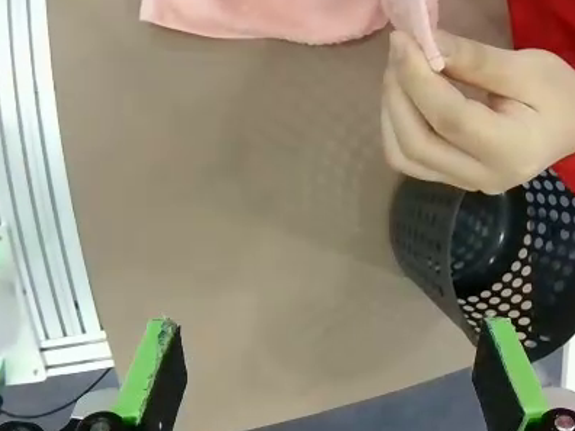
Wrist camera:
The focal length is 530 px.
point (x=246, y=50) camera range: 23.4 in
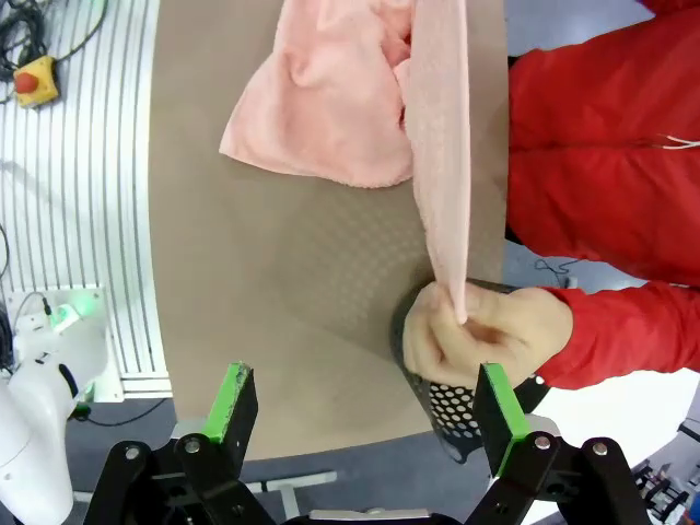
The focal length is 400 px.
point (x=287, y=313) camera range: 24.3 in
